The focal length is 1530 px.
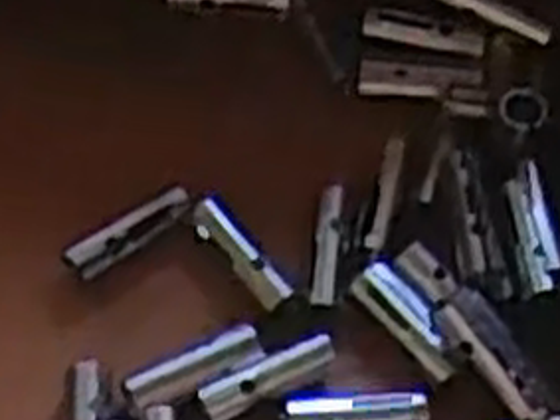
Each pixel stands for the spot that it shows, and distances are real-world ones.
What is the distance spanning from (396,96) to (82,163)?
0.304ft

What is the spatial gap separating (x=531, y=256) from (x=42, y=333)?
5.24 inches

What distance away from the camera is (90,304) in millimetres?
421

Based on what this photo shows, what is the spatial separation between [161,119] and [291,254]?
5.7cm

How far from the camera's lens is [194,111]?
0.448 metres

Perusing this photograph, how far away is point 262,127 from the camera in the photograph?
1.458 ft

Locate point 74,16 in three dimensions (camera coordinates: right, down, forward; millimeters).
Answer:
(-61, -57, 456)

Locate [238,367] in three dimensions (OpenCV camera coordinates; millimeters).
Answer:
(-11, 41, 395)

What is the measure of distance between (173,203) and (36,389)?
6.2cm

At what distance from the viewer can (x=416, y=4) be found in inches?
18.01

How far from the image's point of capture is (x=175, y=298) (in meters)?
0.418

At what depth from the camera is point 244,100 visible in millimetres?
448

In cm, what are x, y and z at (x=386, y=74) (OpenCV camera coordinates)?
(3.1, -3.9, 44.6)

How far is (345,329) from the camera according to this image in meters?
0.408

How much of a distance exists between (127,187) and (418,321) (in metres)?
0.094

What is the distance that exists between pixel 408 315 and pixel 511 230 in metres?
0.037

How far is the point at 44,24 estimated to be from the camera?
1.493 ft

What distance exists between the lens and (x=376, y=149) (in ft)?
1.434
